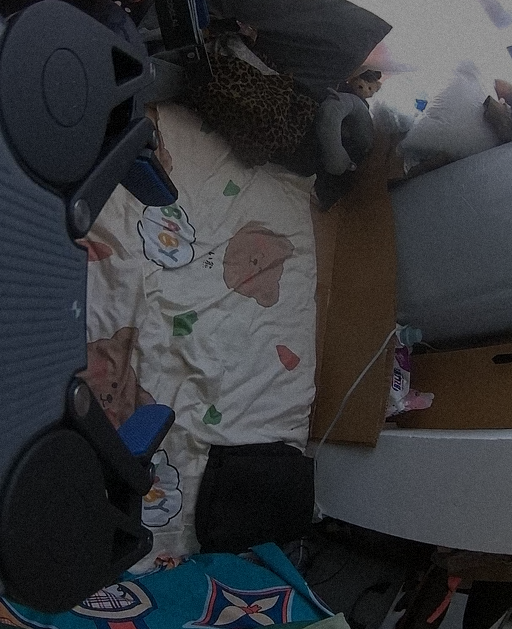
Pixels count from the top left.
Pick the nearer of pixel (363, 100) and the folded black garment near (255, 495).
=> the folded black garment near (255, 495)
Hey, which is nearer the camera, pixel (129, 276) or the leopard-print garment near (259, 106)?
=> pixel (129, 276)
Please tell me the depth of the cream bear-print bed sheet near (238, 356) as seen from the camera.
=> 68 centimetres
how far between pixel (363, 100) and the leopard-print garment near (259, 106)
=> 44 centimetres
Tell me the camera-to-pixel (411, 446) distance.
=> 56 centimetres
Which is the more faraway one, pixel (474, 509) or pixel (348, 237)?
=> pixel (348, 237)
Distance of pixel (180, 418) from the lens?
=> 57 centimetres
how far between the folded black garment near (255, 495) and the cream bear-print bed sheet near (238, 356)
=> 31 centimetres
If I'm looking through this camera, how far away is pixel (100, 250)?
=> 52 centimetres
